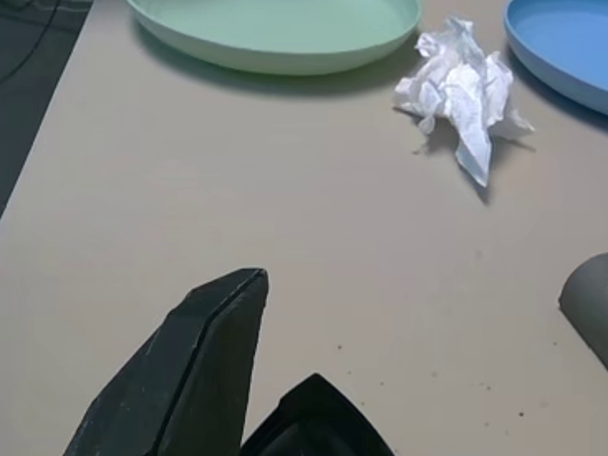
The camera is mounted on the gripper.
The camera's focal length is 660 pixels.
How much distance separates the camera from the spot at pixel (489, 330)? I need it in centimetres. Number only. 23.8
Depth estimate for the spot at pixel (58, 103), please. I need it in centimetres. Number only. 32.6
Is the spot at pixel (472, 370) farther from the camera than the spot at pixel (100, 150)? Yes or no? no
From the camera, how far is the spot at pixel (2, 274)? I need it in centimetres. Number only. 23.8
